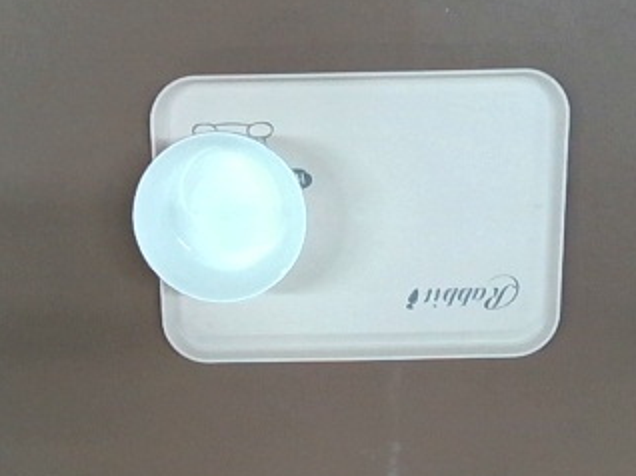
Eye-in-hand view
From where the picture was taken, point (423, 255) is about 598 millimeters away.
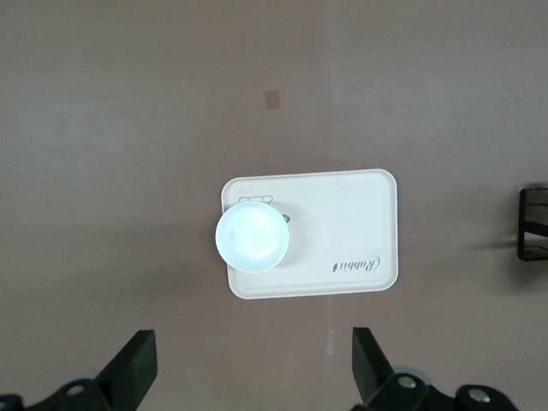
From where the picture was taken, point (229, 254) is about 559 millimeters away.
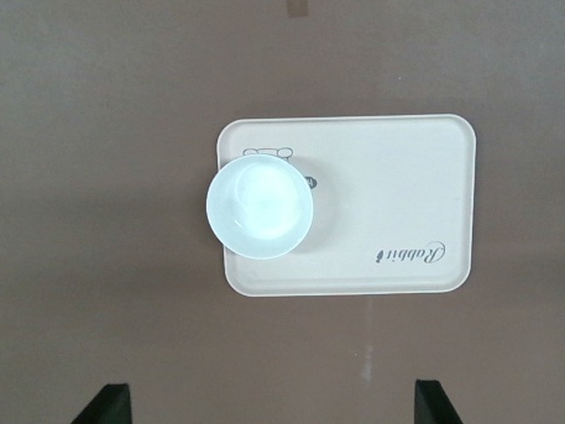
From where the picture was taken, point (5, 114) is about 588 millimeters away.
